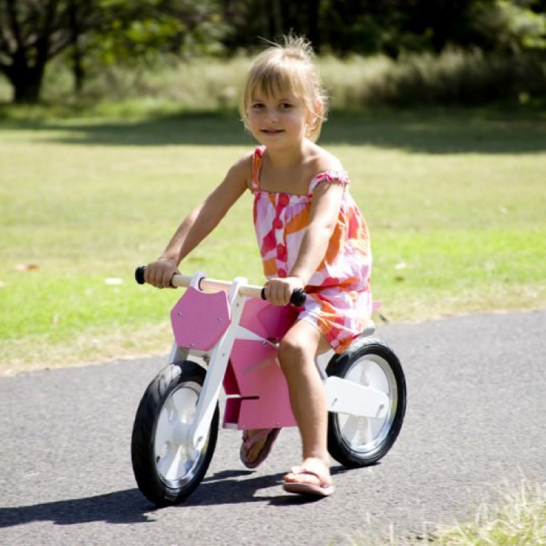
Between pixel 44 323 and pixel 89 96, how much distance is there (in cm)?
4947

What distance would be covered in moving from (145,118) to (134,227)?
33323 mm

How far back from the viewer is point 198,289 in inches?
256

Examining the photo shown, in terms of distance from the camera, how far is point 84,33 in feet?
218

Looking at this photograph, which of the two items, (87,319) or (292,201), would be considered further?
(87,319)

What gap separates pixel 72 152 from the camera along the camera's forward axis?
3250 cm

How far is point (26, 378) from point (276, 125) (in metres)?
2.88

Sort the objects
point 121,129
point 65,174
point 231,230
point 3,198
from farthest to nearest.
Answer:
1. point 121,129
2. point 65,174
3. point 3,198
4. point 231,230

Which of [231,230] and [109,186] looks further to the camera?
[109,186]

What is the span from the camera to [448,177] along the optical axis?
80.7 ft

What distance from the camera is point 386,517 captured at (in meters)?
6.13

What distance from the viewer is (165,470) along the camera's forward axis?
6279 mm

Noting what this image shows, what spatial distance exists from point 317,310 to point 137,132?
35133 millimetres

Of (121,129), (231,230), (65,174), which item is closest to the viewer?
(231,230)

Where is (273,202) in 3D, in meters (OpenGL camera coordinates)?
(0.00, 0.24, -6.88)

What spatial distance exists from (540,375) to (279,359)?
3001 millimetres

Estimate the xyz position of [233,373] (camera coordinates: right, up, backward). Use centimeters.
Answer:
(-13, -33, -668)

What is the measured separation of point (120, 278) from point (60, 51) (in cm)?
5016

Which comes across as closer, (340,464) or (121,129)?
(340,464)

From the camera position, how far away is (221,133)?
132ft

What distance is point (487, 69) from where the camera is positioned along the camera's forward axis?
5539cm

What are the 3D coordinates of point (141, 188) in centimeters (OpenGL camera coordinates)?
(-151, 97, -2352)

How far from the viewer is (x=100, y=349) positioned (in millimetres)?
10016
